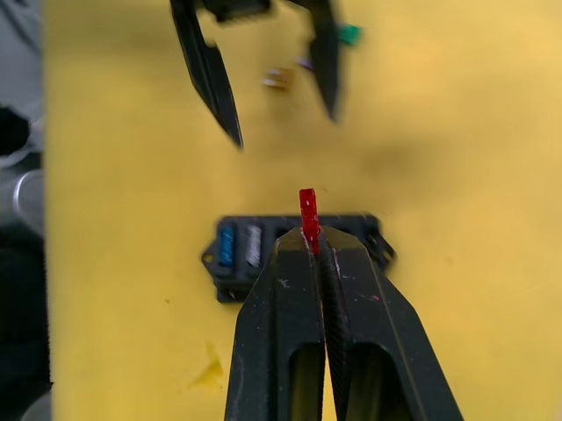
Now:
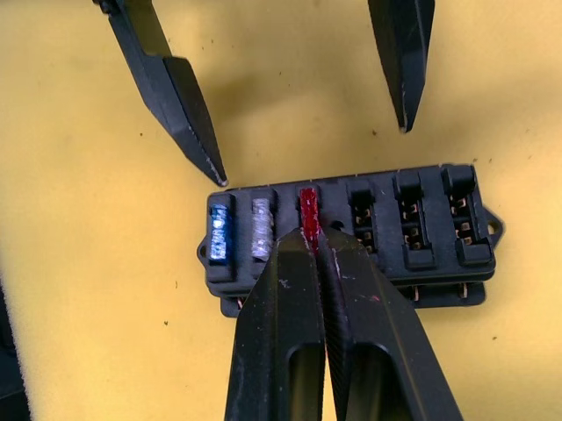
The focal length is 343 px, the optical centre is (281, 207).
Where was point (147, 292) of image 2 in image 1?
[152, 282]
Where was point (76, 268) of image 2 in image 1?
[99, 260]
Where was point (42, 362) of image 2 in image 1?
[58, 328]
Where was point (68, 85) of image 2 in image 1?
[117, 131]
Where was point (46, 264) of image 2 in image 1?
[76, 255]
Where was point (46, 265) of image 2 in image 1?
[75, 255]
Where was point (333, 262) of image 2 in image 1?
on the gripper
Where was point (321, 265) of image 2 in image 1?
on the gripper
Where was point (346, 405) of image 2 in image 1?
on the gripper
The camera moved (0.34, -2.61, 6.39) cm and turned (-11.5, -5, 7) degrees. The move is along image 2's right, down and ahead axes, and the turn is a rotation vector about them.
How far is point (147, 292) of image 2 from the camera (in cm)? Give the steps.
Same point in image 1: (152, 282)
Lens distortion: small
With the camera's turn undone = (152, 282) rotated by (11.5, 5, -7) degrees = (193, 224)
Parallax in y = 224 - 292 = -68 px
Pixels from centre = 224 - 207 = 17 px
Depth = (focal length * move down - pixels from centre * move ahead) / parallax = (343 * (-2.61) - 17 * 6.39) / (-68) = (-895.23 - 108.63) / (-68) = -1003.86 / (-68) = 14.8 cm
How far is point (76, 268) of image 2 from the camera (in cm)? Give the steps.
Same point in image 1: (99, 260)
Lens distortion: small
With the camera's turn undone = (99, 260) rotated by (11.5, 5, -7) degrees = (141, 209)
Parallax in x = 141 - 76 = 65 px
Pixels from centre = 141 - 281 = -140 px
Depth = (focal length * move right - pixels from centre * move ahead) / parallax = (343 * 0.34 - (-140) * 6.39) / 65 = (116.62 - (-894.6)) / 65 = 1011.22 / 65 = 15.6 cm
